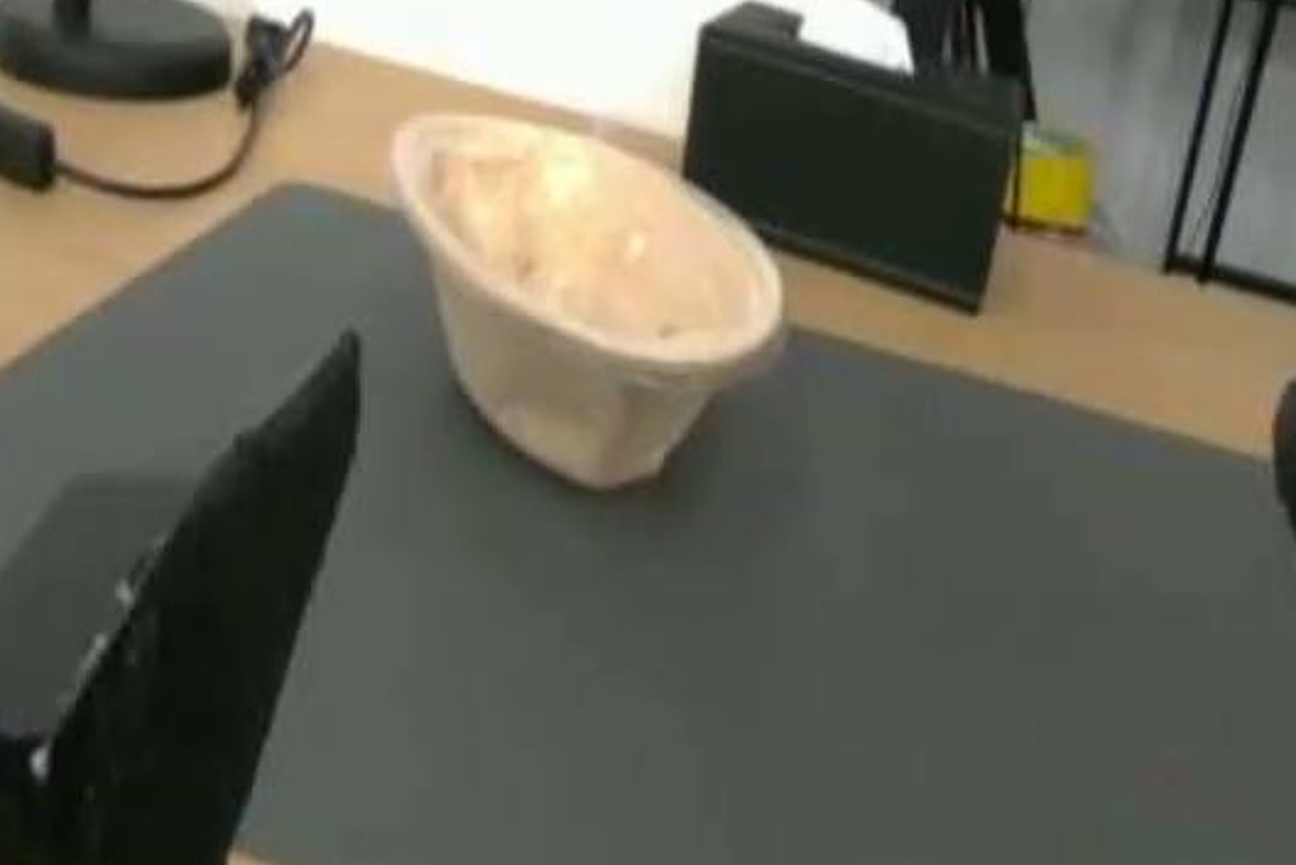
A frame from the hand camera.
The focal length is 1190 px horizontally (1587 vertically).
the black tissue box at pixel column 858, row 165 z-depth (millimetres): 722
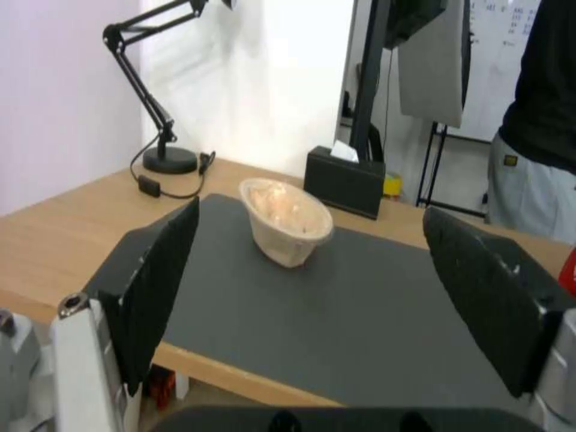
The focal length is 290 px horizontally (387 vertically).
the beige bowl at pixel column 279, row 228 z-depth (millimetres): 432
